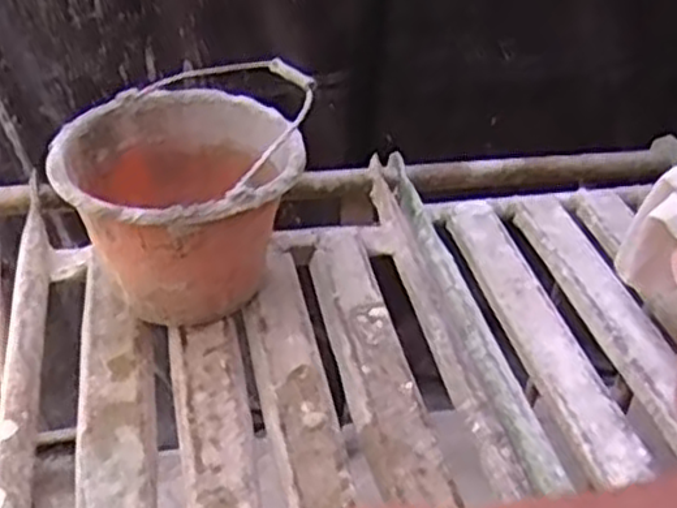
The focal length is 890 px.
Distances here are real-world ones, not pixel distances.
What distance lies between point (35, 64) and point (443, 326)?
76.27 inches

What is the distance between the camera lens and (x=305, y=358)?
1.033 metres

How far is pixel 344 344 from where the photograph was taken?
1.065 meters

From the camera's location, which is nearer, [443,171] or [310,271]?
[310,271]

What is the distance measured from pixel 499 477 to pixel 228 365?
32.4 cm

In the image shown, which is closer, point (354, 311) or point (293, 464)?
point (293, 464)

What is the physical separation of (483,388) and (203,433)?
32.3 cm

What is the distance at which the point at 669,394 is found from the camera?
1020 mm

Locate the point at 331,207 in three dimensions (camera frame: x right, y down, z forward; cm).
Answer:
(-1.1, -7.3, 140.7)

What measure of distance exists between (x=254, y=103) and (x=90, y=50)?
5.635 ft

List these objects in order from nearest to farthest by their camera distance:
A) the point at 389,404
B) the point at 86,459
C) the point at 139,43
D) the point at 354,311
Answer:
1. the point at 86,459
2. the point at 389,404
3. the point at 354,311
4. the point at 139,43

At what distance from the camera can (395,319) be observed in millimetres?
1151

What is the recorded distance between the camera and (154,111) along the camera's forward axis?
1.114 meters

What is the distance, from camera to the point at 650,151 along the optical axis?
1.518m

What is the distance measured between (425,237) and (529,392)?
0.306m

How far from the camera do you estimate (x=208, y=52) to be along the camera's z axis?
8.836 ft

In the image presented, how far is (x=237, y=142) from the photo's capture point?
114.6 cm

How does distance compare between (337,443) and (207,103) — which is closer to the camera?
(337,443)

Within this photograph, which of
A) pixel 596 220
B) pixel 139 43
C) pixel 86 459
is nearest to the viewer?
pixel 86 459

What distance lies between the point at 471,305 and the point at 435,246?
0.123m

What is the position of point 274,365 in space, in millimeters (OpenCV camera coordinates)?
(-74, 128, 1023)

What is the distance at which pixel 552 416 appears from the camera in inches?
39.40

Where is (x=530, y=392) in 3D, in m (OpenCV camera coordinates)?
(0.224, 0.162, 1.040)
